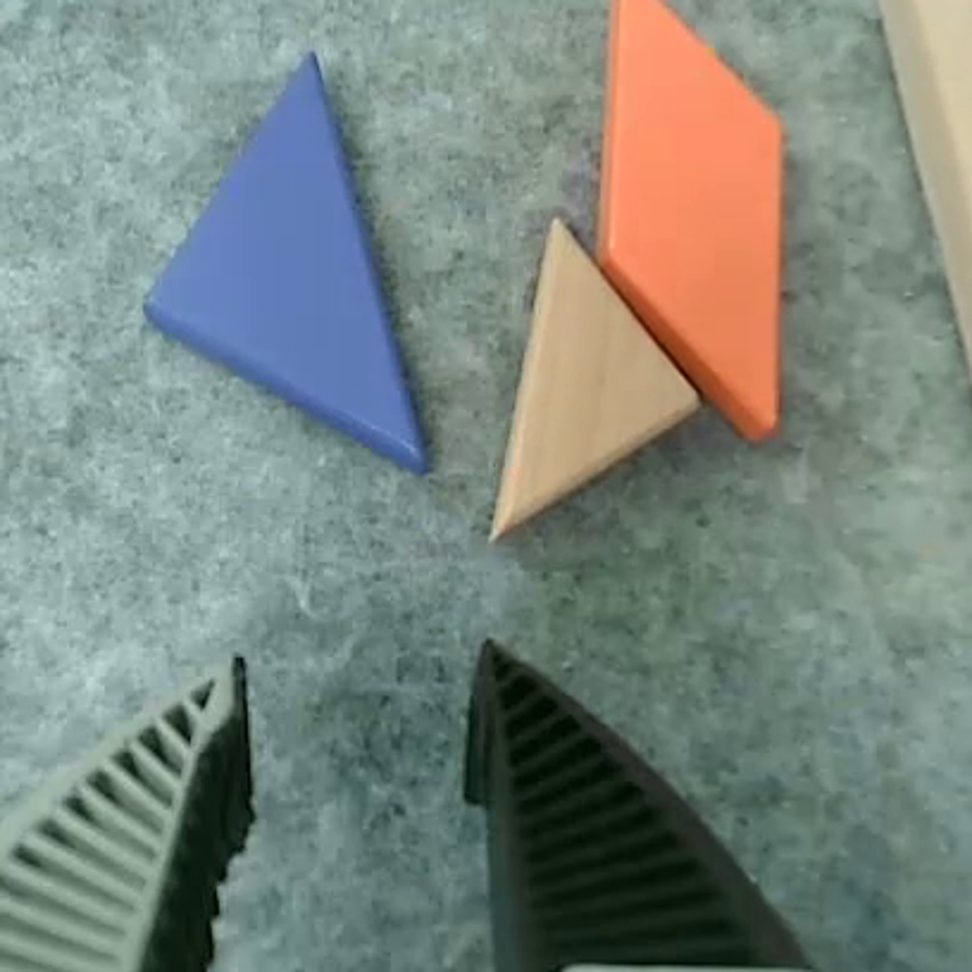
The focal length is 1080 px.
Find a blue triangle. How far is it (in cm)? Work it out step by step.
Location: (289, 268)
Opposite edges: (151, 323), (376, 260)
Size in pixels = sqrt((376 - 151)**2 + (323 - 260)**2) = 234 px
Actual size ~ 3.3 cm
Distance = focal length * actual size / size in pixels = 1080 * 3.3 / 234 = 15.2 cm
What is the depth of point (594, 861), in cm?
9.3
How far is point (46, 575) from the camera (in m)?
0.15
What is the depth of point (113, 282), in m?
0.16
